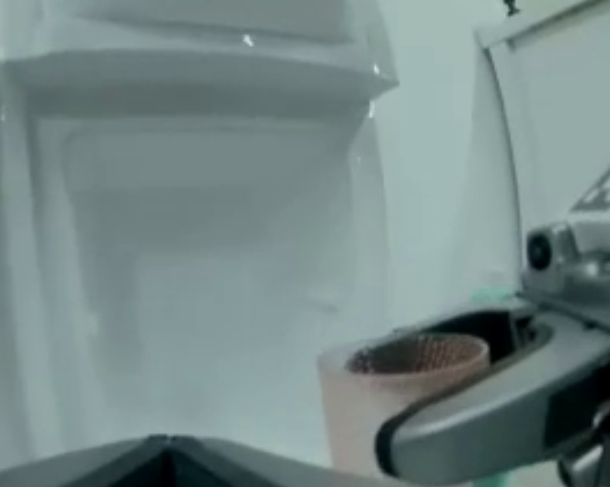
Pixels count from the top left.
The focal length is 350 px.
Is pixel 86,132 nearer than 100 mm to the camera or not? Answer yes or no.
no
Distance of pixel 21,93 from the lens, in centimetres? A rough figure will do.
Maybe 16 cm.
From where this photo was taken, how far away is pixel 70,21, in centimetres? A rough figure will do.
Depth: 15 cm.
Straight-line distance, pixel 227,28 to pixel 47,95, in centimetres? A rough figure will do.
13 cm
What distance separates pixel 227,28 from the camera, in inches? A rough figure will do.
8 in from the camera.
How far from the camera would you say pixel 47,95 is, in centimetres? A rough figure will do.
18 cm.
